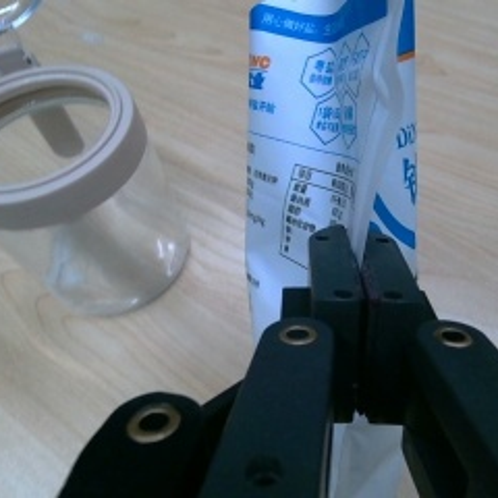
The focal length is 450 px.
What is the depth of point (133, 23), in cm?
38.4
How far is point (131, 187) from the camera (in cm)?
18.1
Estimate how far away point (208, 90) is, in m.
0.33
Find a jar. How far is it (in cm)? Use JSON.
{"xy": [28, 140], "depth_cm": 30.7}
